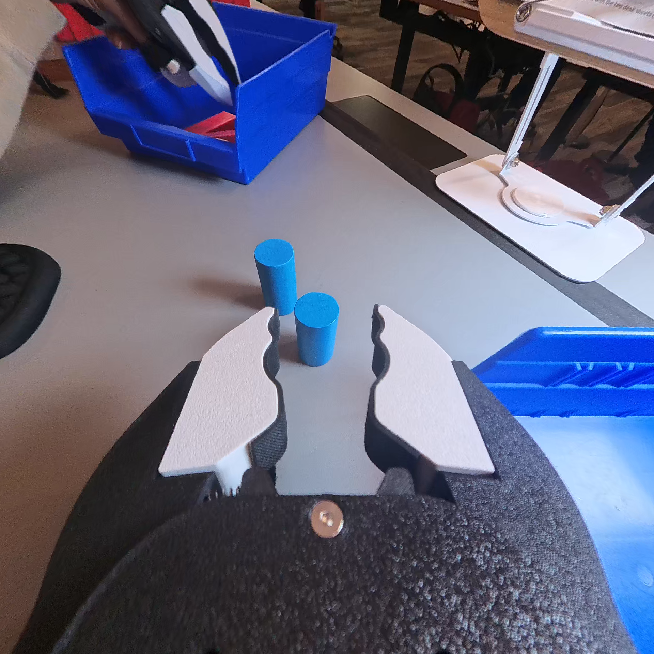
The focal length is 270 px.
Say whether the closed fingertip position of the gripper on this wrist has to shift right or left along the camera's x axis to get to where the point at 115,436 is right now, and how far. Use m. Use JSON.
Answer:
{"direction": "left", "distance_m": 0.144}

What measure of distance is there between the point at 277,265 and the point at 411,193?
25.8 cm

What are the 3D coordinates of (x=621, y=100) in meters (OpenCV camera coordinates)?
(2.778, -2.133, 2.585)

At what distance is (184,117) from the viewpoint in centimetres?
42.8

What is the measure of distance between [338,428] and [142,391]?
148 mm

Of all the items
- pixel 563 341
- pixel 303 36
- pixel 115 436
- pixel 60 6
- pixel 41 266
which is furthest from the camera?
pixel 60 6

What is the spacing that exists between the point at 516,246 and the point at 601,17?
18.2 cm

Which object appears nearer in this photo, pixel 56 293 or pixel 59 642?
pixel 59 642

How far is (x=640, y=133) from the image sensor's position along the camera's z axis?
204.3 centimetres

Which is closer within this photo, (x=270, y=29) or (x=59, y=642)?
(x=59, y=642)

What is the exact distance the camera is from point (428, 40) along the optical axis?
10.988 feet

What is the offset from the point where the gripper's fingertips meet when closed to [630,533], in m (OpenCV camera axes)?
(0.191, 0.139, 0.029)

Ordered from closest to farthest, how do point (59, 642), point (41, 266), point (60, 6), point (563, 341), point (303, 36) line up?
point (59, 642) < point (563, 341) < point (41, 266) < point (303, 36) < point (60, 6)

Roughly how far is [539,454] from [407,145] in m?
0.491

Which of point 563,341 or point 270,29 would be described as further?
point 270,29

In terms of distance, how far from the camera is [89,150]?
1.228ft

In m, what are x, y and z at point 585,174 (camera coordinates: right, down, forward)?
(1.322, -0.779, 1.406)

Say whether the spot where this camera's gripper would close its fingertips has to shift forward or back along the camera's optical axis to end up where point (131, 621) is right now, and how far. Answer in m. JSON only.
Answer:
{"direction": "back", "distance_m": 0.105}

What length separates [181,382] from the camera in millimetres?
84

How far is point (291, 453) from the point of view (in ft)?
0.617

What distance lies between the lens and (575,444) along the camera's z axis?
7.91 inches

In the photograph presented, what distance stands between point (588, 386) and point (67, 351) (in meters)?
0.371

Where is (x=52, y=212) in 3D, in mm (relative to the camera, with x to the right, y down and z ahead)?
(-304, -127, 304)

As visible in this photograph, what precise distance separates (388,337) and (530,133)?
281.0 cm

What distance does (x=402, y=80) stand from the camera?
6.639 ft

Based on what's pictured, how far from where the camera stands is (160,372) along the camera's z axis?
0.213 m

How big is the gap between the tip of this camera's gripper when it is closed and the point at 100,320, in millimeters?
214
